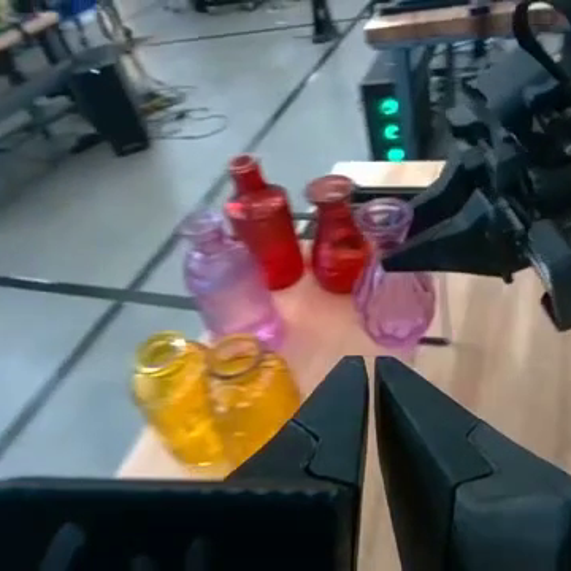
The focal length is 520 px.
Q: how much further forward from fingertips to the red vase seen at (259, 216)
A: 0.353m
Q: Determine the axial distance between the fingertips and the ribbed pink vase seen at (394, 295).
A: 0.238m
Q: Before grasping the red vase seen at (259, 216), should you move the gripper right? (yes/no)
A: No
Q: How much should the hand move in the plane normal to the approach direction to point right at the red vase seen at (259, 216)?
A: 0.072m left; 0.039m down
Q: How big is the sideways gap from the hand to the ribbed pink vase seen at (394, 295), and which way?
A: 0.035m right
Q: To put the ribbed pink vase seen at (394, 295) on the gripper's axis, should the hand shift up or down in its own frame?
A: Down
